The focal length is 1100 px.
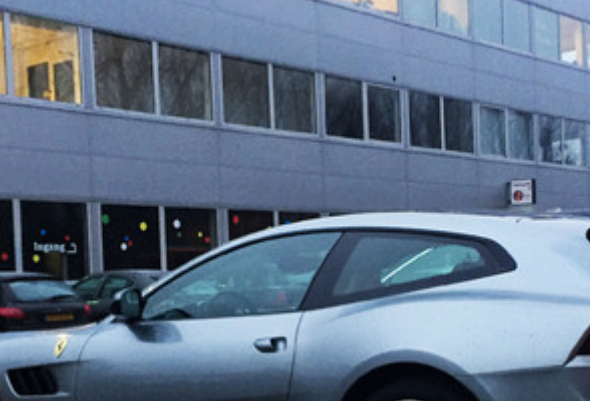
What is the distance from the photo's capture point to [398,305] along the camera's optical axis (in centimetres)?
446

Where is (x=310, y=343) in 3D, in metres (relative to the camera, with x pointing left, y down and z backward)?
(-0.06, 0.61, -4.65)

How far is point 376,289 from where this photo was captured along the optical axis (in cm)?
464

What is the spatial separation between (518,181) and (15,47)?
1586 centimetres

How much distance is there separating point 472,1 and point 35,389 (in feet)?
93.3

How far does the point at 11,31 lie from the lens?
70.3 ft

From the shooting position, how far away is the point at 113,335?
5582mm

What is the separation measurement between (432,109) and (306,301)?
26524 millimetres

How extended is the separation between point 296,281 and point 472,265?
87 centimetres

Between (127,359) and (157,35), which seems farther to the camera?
(157,35)

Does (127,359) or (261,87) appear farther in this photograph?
(261,87)

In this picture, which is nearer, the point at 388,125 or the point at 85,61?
the point at 85,61

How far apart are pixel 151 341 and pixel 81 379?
0.54 meters

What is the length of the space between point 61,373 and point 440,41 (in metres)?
26.7

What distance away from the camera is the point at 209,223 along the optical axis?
24823 millimetres

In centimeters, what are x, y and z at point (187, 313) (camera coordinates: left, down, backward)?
(52, 55, -533)

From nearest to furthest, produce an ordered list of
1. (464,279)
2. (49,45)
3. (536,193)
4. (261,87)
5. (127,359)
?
(464,279) < (127,359) < (49,45) < (261,87) < (536,193)

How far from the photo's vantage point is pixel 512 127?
33987 millimetres

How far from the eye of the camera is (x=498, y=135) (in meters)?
33.4

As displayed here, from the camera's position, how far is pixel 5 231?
2102 centimetres

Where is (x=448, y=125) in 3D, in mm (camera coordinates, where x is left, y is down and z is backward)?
(-4396, -2151, -31536)

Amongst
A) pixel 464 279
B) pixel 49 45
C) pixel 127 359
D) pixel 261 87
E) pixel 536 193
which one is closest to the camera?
pixel 464 279

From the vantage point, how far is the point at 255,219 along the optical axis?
84.8ft
